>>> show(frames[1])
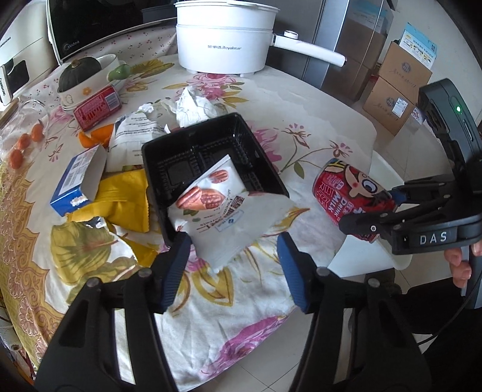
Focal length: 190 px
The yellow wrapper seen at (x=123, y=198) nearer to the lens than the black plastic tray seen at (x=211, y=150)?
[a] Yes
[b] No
[a] Yes
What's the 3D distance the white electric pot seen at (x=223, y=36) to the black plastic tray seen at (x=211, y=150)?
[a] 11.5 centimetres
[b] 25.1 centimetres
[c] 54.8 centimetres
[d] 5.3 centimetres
[b] 25.1 centimetres
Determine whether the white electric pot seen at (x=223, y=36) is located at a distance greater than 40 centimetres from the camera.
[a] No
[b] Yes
[a] No
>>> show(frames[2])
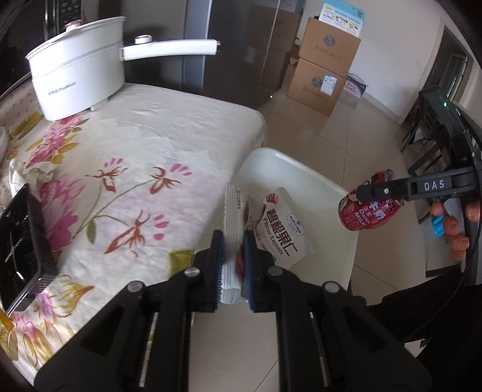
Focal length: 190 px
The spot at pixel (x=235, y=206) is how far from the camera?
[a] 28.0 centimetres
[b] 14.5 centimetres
[b] 14.5 centimetres
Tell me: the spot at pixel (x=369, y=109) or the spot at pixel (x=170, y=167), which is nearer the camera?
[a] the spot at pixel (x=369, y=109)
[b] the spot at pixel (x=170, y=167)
[b] the spot at pixel (x=170, y=167)
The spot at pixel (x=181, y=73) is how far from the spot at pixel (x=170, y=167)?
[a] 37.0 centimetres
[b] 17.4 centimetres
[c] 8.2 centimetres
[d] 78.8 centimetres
[a] 37.0 centimetres
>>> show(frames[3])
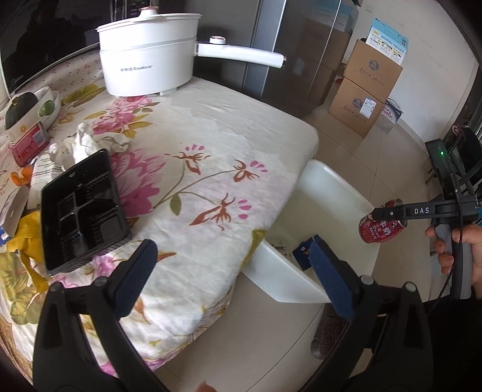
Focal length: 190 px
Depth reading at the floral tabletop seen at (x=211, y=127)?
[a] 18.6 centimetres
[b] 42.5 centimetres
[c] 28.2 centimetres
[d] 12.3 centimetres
[c] 28.2 centimetres
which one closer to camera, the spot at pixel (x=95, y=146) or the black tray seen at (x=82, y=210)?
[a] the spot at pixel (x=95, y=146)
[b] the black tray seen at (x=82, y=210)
[b] the black tray seen at (x=82, y=210)
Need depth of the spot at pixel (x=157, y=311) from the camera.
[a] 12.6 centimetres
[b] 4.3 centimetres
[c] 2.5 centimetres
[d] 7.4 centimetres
[a] 12.6 centimetres
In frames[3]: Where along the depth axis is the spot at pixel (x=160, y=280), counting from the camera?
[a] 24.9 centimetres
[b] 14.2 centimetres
[b] 14.2 centimetres
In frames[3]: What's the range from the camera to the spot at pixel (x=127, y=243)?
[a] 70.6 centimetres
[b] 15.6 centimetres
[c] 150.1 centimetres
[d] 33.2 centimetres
[b] 15.6 centimetres
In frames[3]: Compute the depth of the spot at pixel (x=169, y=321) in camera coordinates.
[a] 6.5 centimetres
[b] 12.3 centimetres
[b] 12.3 centimetres
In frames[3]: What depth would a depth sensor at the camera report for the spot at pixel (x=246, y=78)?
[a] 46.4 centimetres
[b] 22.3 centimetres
[a] 46.4 centimetres
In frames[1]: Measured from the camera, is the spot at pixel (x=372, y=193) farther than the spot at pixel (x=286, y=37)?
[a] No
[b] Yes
[a] No
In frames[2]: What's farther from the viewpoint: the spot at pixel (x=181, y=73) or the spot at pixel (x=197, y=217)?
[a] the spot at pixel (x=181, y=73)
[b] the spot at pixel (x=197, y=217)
[a] the spot at pixel (x=181, y=73)
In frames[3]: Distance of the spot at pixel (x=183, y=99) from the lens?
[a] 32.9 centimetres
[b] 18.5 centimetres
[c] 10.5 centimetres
[a] 32.9 centimetres
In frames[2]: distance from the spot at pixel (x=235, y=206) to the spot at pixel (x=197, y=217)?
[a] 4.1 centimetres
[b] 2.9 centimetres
[a] 4.1 centimetres
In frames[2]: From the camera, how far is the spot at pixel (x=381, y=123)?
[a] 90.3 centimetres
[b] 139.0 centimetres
[b] 139.0 centimetres
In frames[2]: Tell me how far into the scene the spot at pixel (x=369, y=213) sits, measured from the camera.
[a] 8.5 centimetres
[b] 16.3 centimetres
[b] 16.3 centimetres
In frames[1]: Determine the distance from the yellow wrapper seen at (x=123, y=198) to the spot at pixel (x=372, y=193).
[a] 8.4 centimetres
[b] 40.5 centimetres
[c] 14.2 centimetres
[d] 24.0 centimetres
[d] 24.0 centimetres
